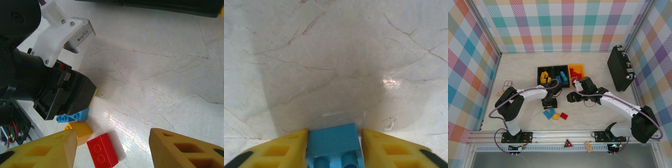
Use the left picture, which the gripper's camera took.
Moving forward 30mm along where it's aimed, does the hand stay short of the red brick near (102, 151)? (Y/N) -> Y
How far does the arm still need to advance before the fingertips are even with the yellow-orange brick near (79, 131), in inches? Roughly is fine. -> 4in
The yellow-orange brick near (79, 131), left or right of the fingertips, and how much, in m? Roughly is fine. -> Left: 0.05m
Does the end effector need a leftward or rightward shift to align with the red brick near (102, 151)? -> Left
